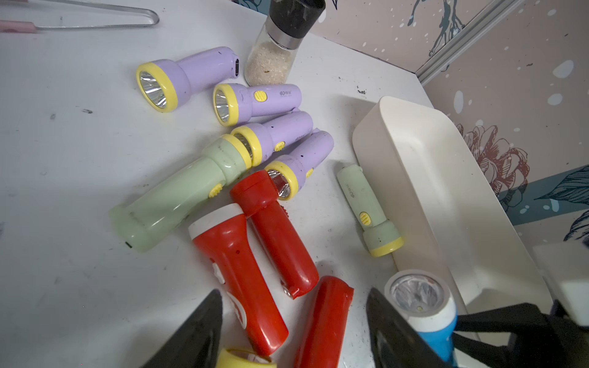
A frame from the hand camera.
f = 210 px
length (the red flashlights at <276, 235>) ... 119 mm.
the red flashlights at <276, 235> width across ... 35 mm.
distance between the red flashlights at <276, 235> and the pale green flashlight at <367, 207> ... 140 mm.
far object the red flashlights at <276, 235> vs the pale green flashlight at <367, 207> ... The pale green flashlight.
